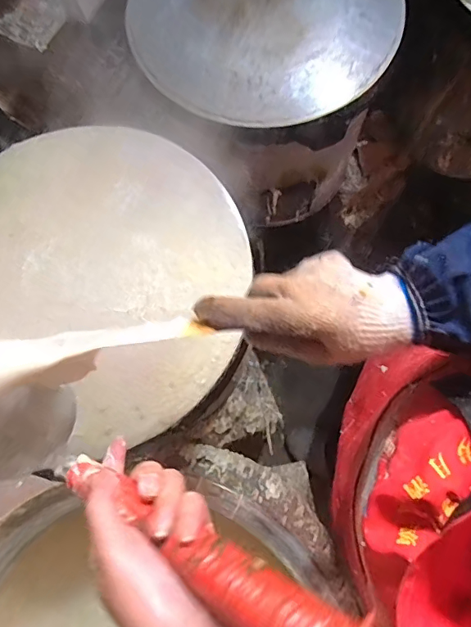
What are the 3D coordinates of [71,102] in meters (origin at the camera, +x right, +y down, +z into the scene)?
(-0.324, -0.419, 0.895)

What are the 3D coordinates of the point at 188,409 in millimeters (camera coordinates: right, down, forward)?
(-48, 97, 499)

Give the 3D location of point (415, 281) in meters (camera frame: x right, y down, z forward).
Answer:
(0.144, -0.026, 0.366)

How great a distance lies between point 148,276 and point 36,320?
12.8 cm

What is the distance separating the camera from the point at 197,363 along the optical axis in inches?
19.84

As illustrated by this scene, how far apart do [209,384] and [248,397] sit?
43.9 centimetres

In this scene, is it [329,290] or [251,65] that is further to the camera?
[251,65]

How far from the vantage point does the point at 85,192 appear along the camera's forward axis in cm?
55.3

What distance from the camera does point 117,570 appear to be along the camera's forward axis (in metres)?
0.278

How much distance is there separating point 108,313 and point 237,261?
0.499ft

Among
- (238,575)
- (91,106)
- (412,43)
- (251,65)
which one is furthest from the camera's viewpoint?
(91,106)

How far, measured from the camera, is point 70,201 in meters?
0.551

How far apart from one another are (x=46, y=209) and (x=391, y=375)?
0.476m

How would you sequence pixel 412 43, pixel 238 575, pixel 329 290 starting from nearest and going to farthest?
pixel 238 575 < pixel 329 290 < pixel 412 43

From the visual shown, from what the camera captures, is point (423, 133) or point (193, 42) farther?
point (423, 133)

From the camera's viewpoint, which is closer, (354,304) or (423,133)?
(354,304)

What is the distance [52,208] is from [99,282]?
116 mm

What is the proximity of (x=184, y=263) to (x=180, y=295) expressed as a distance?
37 millimetres

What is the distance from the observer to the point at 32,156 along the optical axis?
57.0cm

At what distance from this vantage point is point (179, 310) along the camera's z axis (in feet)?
1.676

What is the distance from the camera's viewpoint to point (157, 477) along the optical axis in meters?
0.318

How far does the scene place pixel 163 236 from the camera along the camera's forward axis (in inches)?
20.92

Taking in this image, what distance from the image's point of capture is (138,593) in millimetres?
273
